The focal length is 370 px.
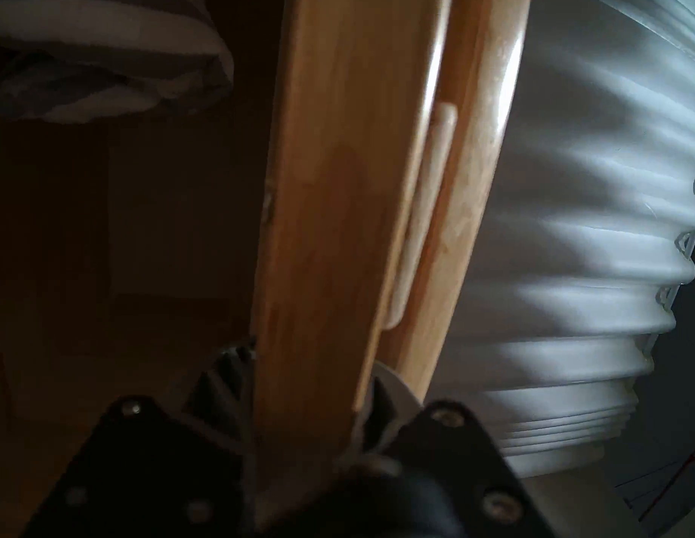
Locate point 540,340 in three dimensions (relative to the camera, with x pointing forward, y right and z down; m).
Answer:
(1.360, 0.696, 0.261)

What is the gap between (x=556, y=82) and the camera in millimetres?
971

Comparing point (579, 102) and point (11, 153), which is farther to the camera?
point (579, 102)

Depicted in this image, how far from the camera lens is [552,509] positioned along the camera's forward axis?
159.1cm

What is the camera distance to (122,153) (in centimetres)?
30.3

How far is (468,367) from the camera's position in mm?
1311

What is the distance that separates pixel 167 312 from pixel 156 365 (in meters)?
0.08

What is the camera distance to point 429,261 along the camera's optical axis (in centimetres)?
9.1

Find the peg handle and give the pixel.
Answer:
(422, 218)

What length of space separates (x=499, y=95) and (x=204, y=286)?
0.36 metres

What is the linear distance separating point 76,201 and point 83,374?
0.14 meters

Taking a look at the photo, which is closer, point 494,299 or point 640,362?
point 494,299

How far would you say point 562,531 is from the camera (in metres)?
1.50

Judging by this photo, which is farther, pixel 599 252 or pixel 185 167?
pixel 599 252

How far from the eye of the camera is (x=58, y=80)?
0.12 m

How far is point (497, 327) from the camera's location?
1269 millimetres

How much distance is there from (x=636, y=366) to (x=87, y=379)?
1958 millimetres

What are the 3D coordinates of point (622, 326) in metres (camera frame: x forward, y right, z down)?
(1.385, 1.056, 0.230)
